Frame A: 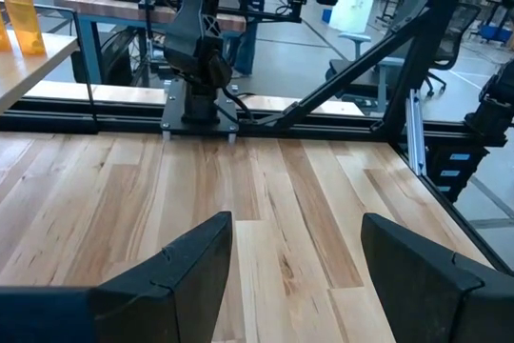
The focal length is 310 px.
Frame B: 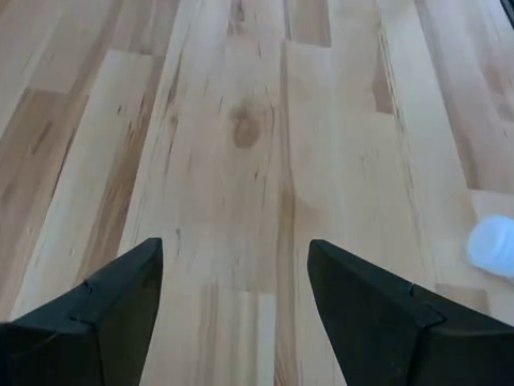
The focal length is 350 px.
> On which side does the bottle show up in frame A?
left
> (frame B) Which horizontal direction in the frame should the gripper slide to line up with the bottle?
right
